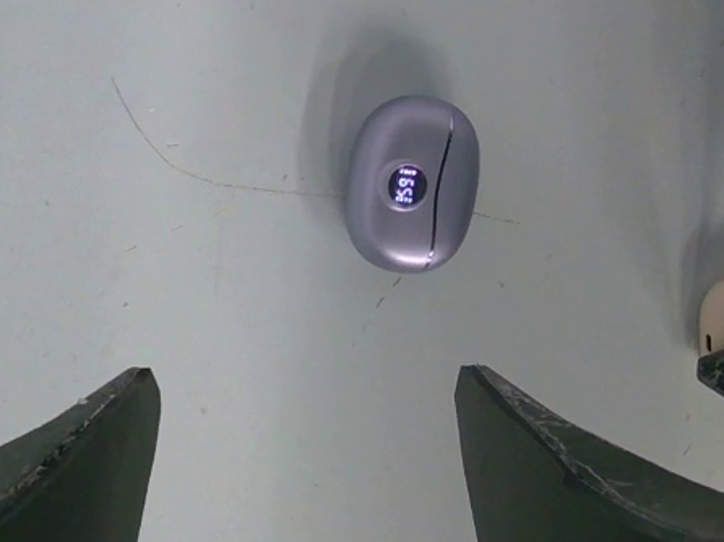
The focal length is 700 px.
Question: How far must I translate sideways so my jaws align with the lavender case seen at (x=414, y=202)? A rough figure will do. Don't use digits.
Answer: right: four centimetres

Question: What distance is the lavender case seen at (x=414, y=202) from the camera at? A rough figure will do. Don't use digits.
Answer: twenty-four centimetres

